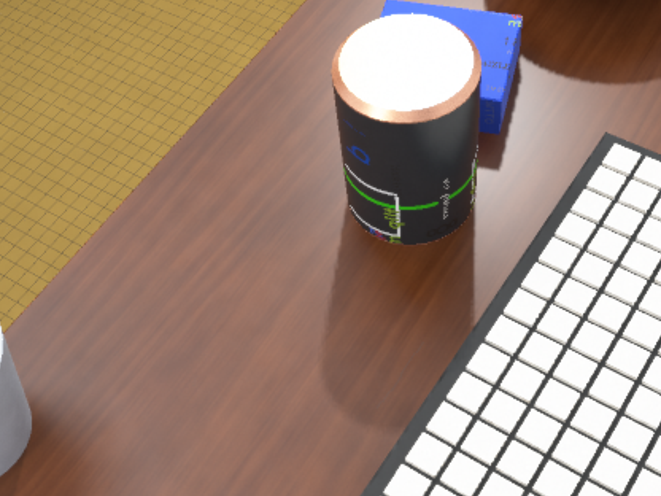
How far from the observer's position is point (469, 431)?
478 millimetres

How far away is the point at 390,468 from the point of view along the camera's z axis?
471 millimetres

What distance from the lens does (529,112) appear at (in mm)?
607

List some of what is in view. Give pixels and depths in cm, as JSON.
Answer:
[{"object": "keyboard", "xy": [545, 463], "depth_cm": 46.5}, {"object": "can", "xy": [409, 126], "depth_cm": 47.3}]

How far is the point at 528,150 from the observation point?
591mm

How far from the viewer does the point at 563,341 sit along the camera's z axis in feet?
1.632

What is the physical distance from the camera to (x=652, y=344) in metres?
0.492
